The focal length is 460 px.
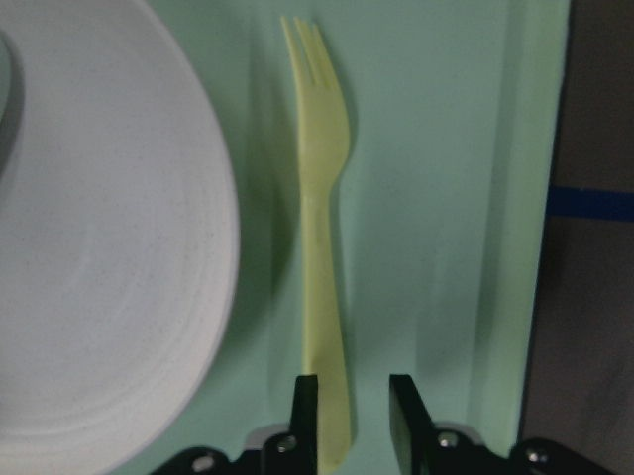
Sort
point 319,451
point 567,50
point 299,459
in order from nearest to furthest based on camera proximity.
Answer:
point 299,459 < point 567,50 < point 319,451

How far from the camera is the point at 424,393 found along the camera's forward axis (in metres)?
0.175

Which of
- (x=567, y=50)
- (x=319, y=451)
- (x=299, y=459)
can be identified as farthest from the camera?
(x=319, y=451)

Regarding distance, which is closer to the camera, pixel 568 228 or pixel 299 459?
pixel 299 459

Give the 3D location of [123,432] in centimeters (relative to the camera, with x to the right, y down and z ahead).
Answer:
(-7.5, 7.5, 17.7)

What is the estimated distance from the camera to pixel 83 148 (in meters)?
0.169

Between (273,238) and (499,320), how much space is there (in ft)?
0.287

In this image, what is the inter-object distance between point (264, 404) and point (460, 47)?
150 mm

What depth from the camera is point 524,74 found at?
15.4 centimetres

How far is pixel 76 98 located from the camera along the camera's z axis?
165 mm

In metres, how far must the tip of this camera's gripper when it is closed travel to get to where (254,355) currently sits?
0.043

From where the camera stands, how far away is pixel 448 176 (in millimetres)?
162

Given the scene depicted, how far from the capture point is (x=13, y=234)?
0.577 ft

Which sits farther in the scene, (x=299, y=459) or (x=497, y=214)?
(x=497, y=214)

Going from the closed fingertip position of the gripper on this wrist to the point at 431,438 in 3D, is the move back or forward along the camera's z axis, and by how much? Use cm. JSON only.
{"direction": "back", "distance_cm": 4.6}

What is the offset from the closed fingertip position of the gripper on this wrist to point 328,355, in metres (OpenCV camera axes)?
(-0.008, -0.014, 0.013)

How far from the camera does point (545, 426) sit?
0.175 metres

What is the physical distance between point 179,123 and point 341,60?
0.196 ft

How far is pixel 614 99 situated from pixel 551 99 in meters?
0.022

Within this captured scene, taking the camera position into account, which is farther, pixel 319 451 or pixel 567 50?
pixel 319 451

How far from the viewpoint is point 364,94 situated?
16.1 centimetres

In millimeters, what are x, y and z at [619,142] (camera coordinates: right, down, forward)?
(103, -33, 157)

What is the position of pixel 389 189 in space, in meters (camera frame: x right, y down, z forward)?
(0.026, -0.018, 0.165)

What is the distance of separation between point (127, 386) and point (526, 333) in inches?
6.00

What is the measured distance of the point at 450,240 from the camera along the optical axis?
165mm

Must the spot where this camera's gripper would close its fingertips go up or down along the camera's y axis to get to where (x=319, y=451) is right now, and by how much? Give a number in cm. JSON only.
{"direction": "down", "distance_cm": 2.4}

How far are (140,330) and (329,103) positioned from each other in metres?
0.112
